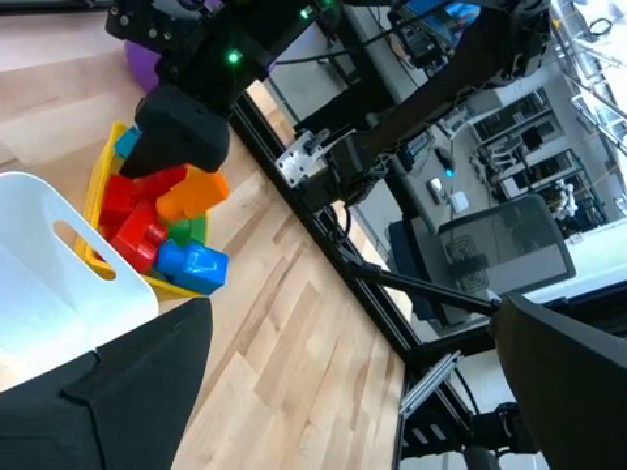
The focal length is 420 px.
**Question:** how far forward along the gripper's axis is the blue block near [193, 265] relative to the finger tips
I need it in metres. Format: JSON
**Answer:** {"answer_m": 0.229}

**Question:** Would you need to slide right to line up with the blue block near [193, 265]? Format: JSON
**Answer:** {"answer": false}

